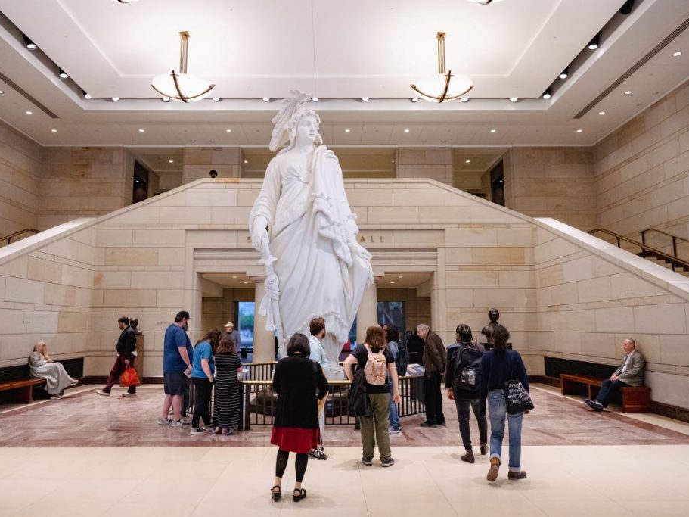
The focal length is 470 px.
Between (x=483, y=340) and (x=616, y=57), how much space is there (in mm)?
7542

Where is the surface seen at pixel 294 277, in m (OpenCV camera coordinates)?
(-0.63, 0.24, 5.94)

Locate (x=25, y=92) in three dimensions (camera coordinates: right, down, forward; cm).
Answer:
(-874, -453, 1281)

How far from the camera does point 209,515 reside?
3.32 meters

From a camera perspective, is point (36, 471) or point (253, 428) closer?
point (36, 471)

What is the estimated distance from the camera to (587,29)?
427 inches

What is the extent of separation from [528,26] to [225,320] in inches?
585

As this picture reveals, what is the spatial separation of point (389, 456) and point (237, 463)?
1.49 metres

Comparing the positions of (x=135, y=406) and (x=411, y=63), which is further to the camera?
(x=411, y=63)

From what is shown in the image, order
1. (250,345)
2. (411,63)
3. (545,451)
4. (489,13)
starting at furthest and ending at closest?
(250,345) > (411,63) > (489,13) > (545,451)

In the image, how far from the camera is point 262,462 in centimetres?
469

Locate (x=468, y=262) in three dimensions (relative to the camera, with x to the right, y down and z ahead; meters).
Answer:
(3.31, 0.10, 12.69)

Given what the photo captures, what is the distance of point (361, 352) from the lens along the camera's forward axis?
452 centimetres

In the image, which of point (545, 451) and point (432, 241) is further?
point (432, 241)

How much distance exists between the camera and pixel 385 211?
12.8 meters

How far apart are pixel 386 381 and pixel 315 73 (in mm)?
10677

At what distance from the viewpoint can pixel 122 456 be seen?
4.86 m

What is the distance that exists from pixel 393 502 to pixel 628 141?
1514 cm

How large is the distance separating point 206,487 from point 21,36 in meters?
11.7

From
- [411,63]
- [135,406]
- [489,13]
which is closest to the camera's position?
[135,406]

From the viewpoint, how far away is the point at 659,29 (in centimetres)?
1026

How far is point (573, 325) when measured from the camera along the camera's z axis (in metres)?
10.7

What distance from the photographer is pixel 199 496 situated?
3.71m
